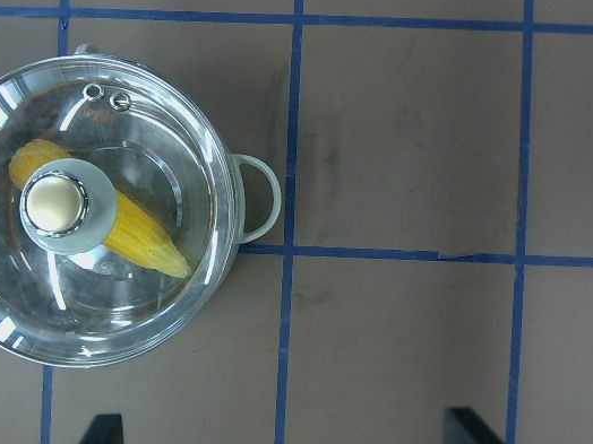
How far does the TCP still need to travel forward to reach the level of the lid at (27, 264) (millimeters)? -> 316 millimeters.
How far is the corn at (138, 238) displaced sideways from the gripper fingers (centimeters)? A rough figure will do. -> Left 10 centimeters.
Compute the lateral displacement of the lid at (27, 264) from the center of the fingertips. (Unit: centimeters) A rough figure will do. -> Left 21 centimeters.
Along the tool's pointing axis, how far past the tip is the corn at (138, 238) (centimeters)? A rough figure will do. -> 30 centimeters.
